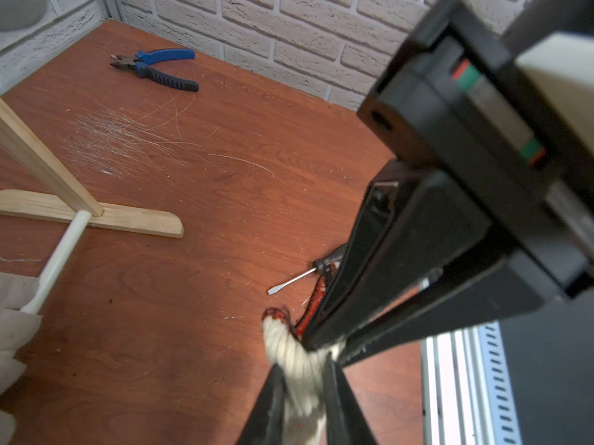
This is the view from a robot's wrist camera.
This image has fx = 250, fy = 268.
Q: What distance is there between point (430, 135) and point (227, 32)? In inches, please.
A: 25.7 in
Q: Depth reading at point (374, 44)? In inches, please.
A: 20.1 in
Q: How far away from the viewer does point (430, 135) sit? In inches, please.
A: 2.6 in
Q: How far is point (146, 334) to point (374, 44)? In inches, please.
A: 23.8 in
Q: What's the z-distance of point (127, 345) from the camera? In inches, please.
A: 11.1 in
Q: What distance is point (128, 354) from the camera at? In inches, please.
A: 11.0 in
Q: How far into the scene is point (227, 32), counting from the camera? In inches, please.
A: 22.4 in
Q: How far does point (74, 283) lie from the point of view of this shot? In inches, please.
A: 11.9 in
